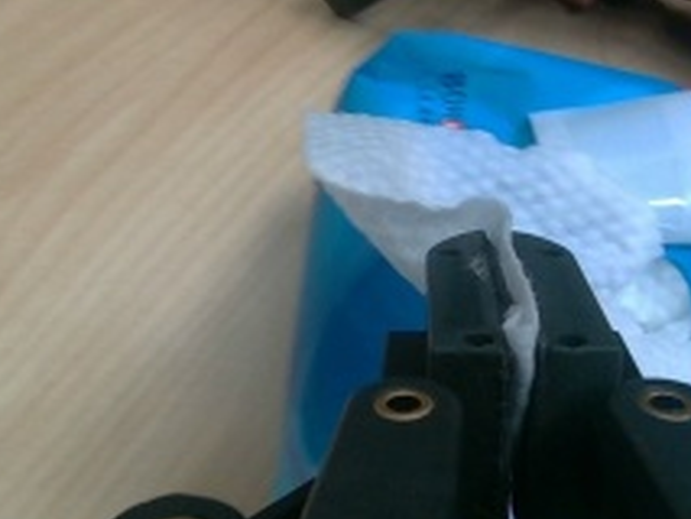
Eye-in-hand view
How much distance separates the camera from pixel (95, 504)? That's 0.172m.
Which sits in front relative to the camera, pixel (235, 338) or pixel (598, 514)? Pixel (598, 514) sits closer.
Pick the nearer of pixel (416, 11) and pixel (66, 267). That would be pixel (66, 267).
